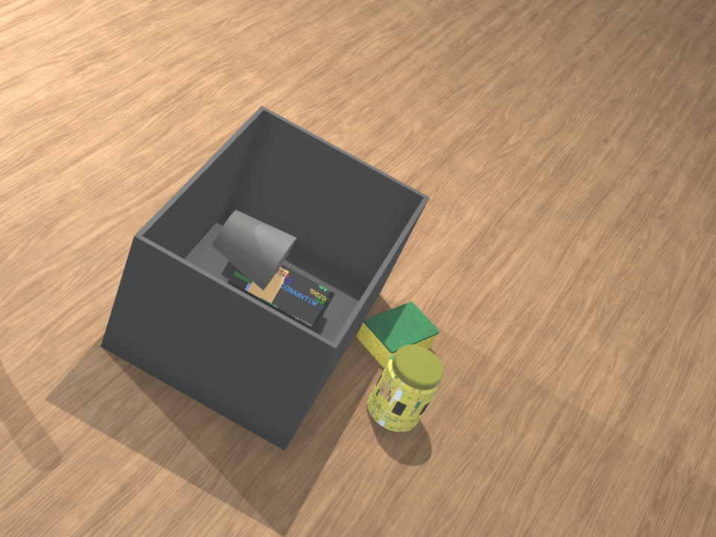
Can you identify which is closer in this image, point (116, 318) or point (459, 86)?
point (116, 318)

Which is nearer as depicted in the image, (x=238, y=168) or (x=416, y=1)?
(x=238, y=168)

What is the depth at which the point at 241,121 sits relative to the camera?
2.114 meters

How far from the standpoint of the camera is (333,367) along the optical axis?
1.666 meters

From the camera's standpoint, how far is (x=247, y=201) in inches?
74.29

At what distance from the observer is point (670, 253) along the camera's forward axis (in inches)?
90.70

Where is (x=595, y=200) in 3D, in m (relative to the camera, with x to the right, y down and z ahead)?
(0.490, -0.141, 2.348)

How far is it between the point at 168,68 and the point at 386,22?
0.625m

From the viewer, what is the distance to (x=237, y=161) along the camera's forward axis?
1.790 meters

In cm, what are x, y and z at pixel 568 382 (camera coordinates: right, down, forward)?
(35.4, 19.2, 190.9)

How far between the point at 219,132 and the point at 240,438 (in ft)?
2.266

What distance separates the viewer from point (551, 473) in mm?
1744

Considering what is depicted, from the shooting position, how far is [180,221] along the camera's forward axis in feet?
5.381

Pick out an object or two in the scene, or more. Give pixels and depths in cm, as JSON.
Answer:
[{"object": "sponge", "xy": [396, 331], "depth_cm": 179.0}, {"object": "cup", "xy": [253, 247], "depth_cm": 161.9}]

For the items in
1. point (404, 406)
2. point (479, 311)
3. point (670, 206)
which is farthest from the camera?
point (670, 206)

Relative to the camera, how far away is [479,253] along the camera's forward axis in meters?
2.081

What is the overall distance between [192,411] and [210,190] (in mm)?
343

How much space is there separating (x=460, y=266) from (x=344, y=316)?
30.0 centimetres
